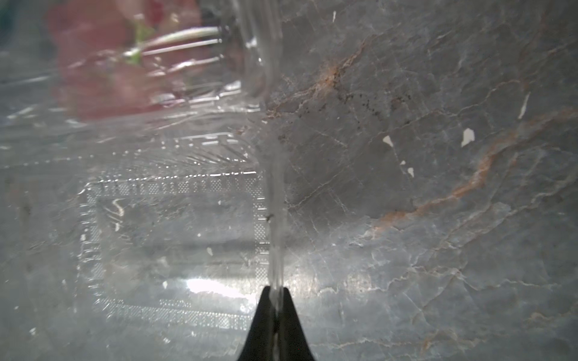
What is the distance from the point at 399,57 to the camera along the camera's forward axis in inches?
5.21

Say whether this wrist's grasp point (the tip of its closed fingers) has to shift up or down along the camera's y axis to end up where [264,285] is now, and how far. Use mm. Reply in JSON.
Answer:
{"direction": "down", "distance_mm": 25}

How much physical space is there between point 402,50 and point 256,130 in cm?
10.8

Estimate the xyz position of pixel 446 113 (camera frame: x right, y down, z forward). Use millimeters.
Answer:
(110, -41, 131)

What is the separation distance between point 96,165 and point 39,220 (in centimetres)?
8.0

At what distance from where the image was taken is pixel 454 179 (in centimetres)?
13.4

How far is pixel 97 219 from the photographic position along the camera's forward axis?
174mm

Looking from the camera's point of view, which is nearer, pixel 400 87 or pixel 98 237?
pixel 400 87

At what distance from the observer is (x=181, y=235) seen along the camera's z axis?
6.47 inches

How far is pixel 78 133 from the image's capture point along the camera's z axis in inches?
6.68

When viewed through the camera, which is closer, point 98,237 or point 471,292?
point 471,292

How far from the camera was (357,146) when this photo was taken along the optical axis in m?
0.140

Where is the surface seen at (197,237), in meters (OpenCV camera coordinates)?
(-0.065, 0.042, 0.163)

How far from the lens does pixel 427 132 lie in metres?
0.134

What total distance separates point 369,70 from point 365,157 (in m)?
0.054

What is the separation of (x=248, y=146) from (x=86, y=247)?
0.168m

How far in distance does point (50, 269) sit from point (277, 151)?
233 millimetres

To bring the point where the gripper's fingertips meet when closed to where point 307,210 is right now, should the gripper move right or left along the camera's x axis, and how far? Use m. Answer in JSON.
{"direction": "right", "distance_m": 0.020}

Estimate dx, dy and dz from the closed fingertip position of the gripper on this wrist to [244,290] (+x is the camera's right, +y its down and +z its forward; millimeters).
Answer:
(-27, 31, 66)

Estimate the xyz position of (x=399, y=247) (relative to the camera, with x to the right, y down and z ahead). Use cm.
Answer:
(8.5, 4.3, 14.2)

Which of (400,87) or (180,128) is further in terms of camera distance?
(180,128)

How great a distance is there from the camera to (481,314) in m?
0.138

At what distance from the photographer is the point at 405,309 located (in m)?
0.145

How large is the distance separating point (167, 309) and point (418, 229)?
0.206m

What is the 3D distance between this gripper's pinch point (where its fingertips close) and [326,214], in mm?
68
